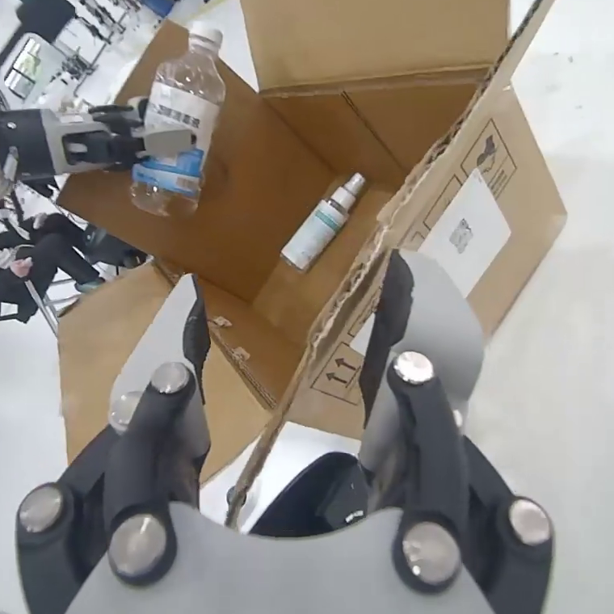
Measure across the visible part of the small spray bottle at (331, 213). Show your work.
Real span ≈ 13.7 cm
Endpoints: (290, 265), (362, 175)
Span in the image = √((362 − 290)² + (265 − 175)²) = 115 px
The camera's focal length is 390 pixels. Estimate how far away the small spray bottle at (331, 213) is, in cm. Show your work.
Distance from the camera = focal length × real span ÷ span in the image = 390 × 13.7 ÷ 115 = 46.5 cm
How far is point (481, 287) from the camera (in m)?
0.267
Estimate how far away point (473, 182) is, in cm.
22.1
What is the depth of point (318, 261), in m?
0.481
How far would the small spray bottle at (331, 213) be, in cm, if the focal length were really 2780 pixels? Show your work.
Distance from the camera = focal length × real span ÷ span in the image = 2780 × 13.7 ÷ 115 = 331.2 cm
